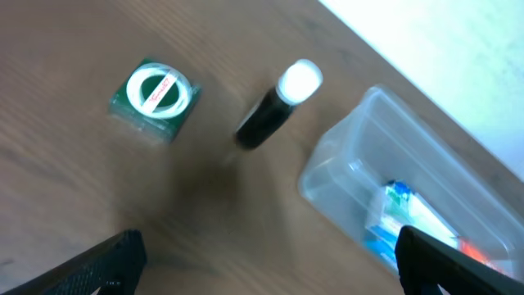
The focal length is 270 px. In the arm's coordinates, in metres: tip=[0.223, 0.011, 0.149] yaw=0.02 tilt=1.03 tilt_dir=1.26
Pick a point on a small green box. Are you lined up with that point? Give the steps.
Small green box: pixel (159, 89)
Spot straight below the gripper: (167, 268)
Error right in the picture ≈ -0.041 m
Error up in the picture ≈ 0.156 m
Picture right, in the arm's axes = (cos(yaw), sin(yaw)) = (cos(0.02), sin(0.02)) = (1.000, 0.020)
Picture up, in the arm's axes = (-sin(yaw), cos(yaw)) = (-0.020, 1.000)
Move = error right × picture right + error up × picture up = -0.041 × (1.000, 0.020) + 0.156 × (-0.020, 1.000) = (-0.044, 0.155) m
Goal = tip + move = (0.223, 0.011) + (-0.044, 0.155) = (0.179, 0.166) m
Distance to move = √((-0.044)² + 0.155²) = 0.161 m
Lined up (within 0.02 m)? 0.161 ≥ 0.02, so no
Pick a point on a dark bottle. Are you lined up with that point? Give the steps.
Dark bottle: pixel (300, 79)
Spot straight below the gripper: (167, 268)
Error right in the picture ≈ 0.065 m
Error up in the picture ≈ 0.147 m
Picture right, in the arm's axes = (cos(yaw), sin(yaw)) = (cos(0.02), sin(0.02)) = (1.000, 0.020)
Picture up, in the arm's axes = (-sin(yaw), cos(yaw)) = (-0.020, 1.000)
Move = error right × picture right + error up × picture up = 0.065 × (1.000, 0.020) + 0.147 × (-0.020, 1.000) = (0.062, 0.148) m
Goal = tip + move = (0.223, 0.011) + (0.062, 0.148) = (0.285, 0.159) m
Distance to move = √(0.062² + 0.148²) = 0.160 m
Lined up (within 0.02 m)? 0.160 ≥ 0.02, so no
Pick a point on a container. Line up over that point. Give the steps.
Container: pixel (379, 148)
Spot straight below the gripper: (167, 268)
Error right in the picture ≈ 0.243 m
Error up in the picture ≈ 0.155 m
Picture right, in the arm's axes = (cos(yaw), sin(yaw)) = (cos(0.02), sin(0.02)) = (1.000, 0.020)
Picture up, in the arm's axes = (-sin(yaw), cos(yaw)) = (-0.020, 1.000)
Move = error right × picture right + error up × picture up = 0.243 × (1.000, 0.020) + 0.155 × (-0.020, 1.000) = (0.240, 0.160) m
Goal = tip + move = (0.223, 0.011) + (0.240, 0.160) = (0.463, 0.171) m
Distance to move = √(0.240² + 0.160²) = 0.288 m
Already lined up (within 0.02 m)? 0.288 ≥ 0.02, so no
